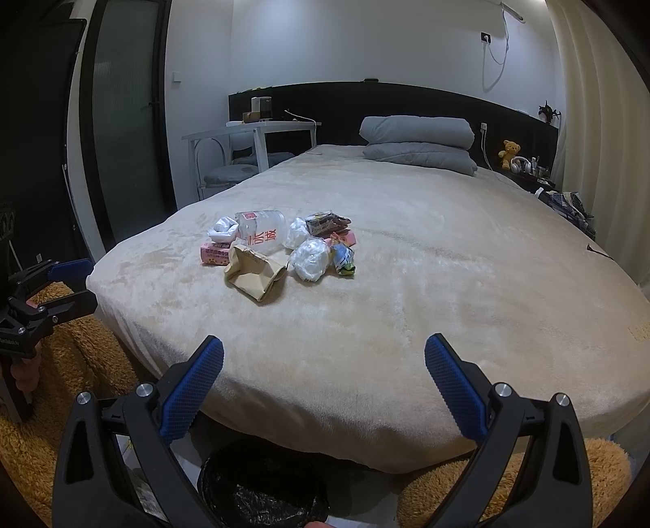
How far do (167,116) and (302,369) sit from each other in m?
1.961

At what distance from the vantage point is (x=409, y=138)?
1206mm

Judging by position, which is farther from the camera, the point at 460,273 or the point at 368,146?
the point at 368,146

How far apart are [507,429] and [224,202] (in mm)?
679

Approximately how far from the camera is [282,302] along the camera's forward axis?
0.307m

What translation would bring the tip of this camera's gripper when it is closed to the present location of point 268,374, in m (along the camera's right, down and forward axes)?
(-0.055, 0.069, 0.104)

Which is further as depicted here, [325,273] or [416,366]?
[325,273]

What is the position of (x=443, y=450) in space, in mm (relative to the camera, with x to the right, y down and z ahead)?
(128, 190, 187)

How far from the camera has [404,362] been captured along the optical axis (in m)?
0.233

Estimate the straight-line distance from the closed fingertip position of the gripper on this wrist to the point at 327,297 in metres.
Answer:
0.184

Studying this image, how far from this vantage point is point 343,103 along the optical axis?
1682mm

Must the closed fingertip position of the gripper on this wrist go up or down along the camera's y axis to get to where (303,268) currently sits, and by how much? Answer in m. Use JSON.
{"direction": "up", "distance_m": 0.039}

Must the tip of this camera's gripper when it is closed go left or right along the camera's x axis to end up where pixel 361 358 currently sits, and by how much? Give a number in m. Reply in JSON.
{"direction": "right", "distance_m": 0.039}

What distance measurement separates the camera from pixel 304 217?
1.646 ft

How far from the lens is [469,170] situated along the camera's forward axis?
44.65 inches

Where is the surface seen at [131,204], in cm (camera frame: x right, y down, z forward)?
(-126.8, -43.2, 126.2)

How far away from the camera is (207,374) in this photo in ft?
0.299

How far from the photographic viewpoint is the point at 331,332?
27.0 cm

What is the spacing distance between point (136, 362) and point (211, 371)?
0.422 m

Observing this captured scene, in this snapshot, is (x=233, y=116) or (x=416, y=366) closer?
(x=416, y=366)

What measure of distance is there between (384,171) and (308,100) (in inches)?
50.74

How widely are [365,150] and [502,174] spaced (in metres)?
1.153

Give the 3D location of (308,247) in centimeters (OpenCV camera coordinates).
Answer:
(-1.8, -3.0, 33.3)

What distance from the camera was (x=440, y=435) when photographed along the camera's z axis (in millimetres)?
185

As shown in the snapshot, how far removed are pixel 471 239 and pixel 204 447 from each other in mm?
826

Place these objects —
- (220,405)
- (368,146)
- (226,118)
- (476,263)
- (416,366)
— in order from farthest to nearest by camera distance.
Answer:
1. (226,118)
2. (368,146)
3. (476,263)
4. (220,405)
5. (416,366)

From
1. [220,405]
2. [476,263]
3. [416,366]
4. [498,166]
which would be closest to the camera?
[416,366]
